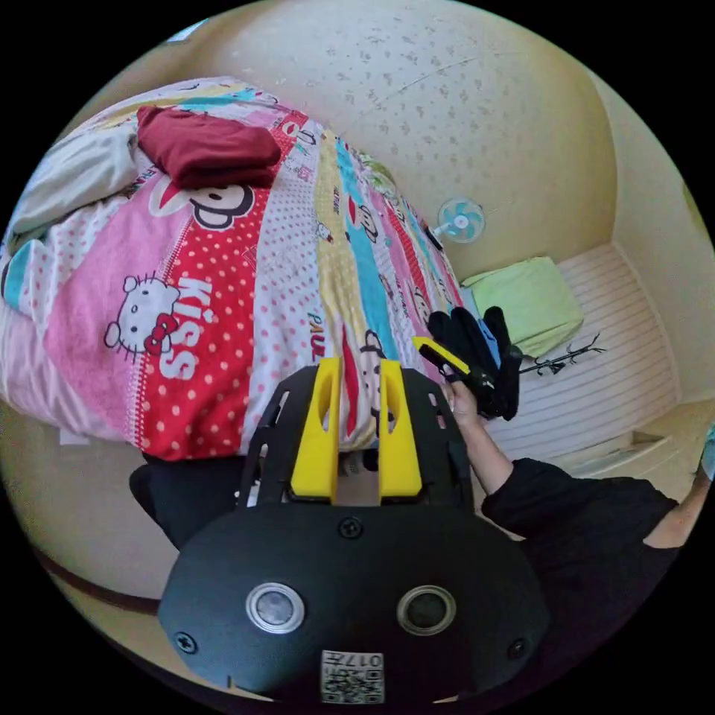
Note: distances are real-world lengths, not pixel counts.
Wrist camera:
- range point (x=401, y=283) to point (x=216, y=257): 0.51 m
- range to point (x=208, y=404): 0.15 m
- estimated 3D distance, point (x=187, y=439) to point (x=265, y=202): 0.36 m
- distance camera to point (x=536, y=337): 1.66 m
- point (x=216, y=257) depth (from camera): 0.19 m
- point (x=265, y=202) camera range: 0.27 m
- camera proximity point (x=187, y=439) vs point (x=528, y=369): point (x=187, y=439)
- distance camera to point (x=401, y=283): 0.59 m
